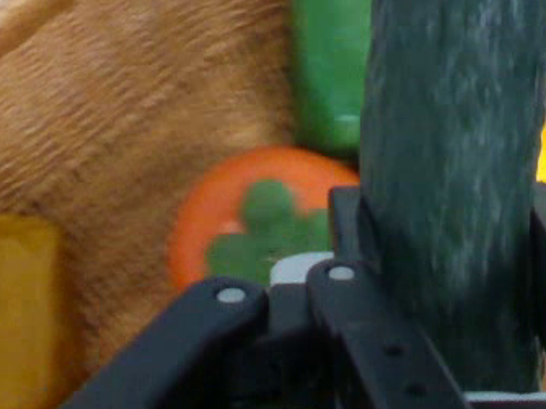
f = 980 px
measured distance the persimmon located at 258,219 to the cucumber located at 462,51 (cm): 21.1
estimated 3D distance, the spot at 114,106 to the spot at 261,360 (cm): 31.2
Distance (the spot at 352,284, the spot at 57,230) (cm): 27.9
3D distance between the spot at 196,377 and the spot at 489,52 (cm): 7.4
